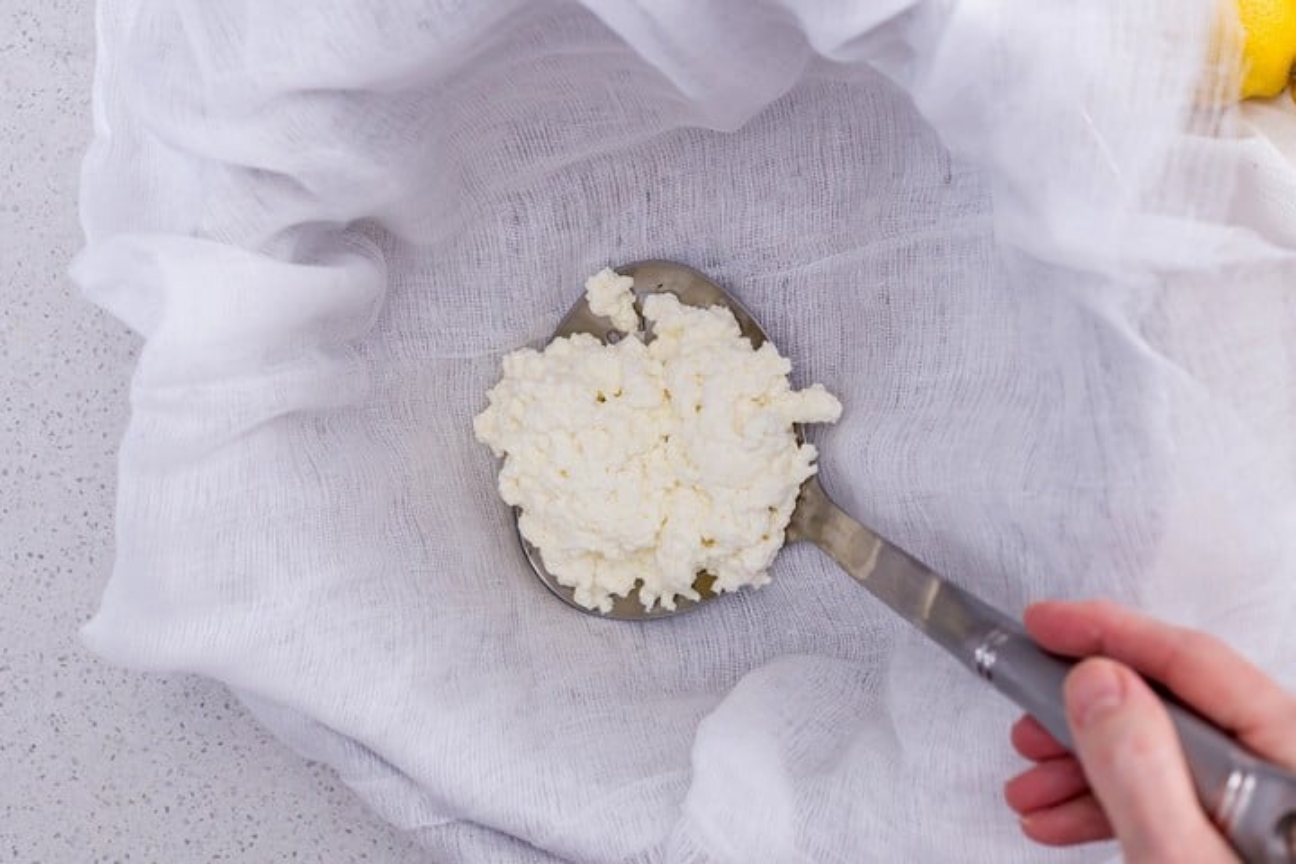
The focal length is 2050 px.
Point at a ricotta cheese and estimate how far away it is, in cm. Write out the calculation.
Pixel: (650, 450)
Edges: (477, 436), (812, 461)
Size in the image = √((812 - 477)² + (461 - 436)²) = 336 px
Physical size ≈ 10.0 cm
Distance from the camera = focal length × physical size / size in the image = 2050 × 10.0 / 336 = 61.0 cm
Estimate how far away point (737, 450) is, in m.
0.598
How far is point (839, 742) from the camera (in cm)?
57.2
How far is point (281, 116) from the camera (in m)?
0.523
